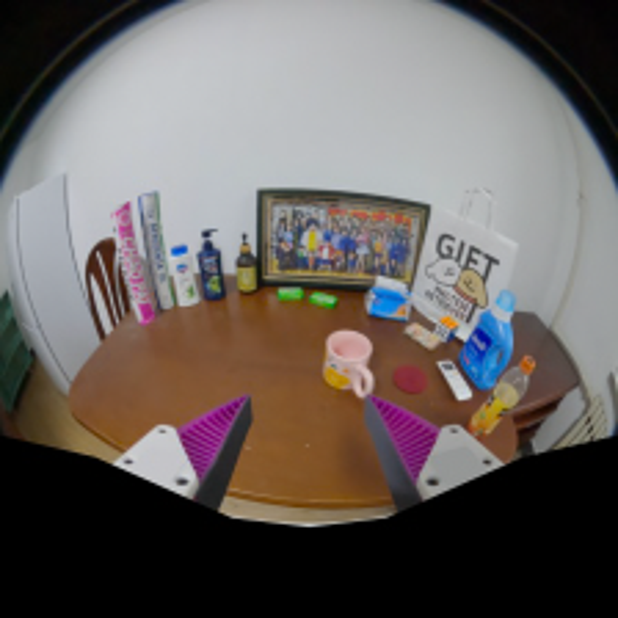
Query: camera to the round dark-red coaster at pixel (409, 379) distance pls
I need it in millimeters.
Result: Approximately 528 mm
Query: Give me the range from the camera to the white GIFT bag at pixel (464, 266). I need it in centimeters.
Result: Approximately 58.7 cm
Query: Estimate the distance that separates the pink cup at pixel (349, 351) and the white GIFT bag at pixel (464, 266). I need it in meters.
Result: Approximately 0.423 m
